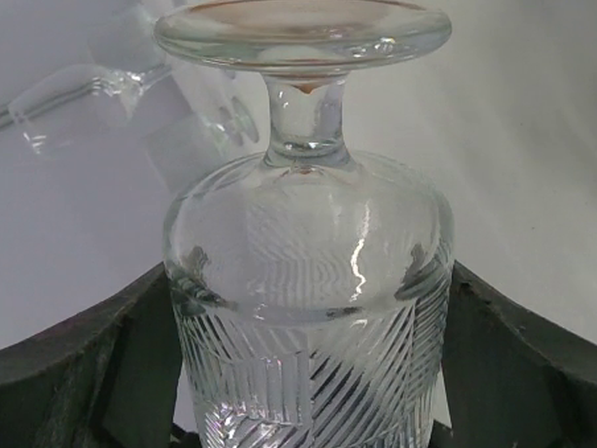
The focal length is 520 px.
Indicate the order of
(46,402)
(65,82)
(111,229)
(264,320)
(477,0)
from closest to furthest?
(46,402) → (264,320) → (477,0) → (65,82) → (111,229)

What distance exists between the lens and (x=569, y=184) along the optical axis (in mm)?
167

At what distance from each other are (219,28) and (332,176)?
0.04m

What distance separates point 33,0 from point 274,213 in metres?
0.82

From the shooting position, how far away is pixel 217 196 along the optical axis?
0.371ft

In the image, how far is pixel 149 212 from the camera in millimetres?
998

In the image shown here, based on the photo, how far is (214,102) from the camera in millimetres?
714

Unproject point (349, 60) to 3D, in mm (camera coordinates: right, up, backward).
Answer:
(9, 30, -93)

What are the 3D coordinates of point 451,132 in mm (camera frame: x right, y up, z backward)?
(65, 39, -216)

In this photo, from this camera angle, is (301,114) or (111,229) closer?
(301,114)

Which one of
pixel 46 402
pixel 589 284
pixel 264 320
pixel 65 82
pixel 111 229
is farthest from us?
pixel 111 229

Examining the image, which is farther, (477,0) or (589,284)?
(589,284)

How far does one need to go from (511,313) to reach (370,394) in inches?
1.34

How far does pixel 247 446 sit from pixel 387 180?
6.7cm

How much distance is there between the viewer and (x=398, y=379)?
0.11 metres

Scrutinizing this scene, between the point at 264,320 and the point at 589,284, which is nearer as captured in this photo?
the point at 264,320

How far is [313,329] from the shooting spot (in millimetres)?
100

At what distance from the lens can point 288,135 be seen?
0.349 ft

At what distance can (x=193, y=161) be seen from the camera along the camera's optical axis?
550 millimetres

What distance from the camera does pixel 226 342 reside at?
107 mm

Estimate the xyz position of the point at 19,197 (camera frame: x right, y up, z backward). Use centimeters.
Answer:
(-51.1, 5.0, -97.3)

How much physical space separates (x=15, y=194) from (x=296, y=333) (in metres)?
1.02

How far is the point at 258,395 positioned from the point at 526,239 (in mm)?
144
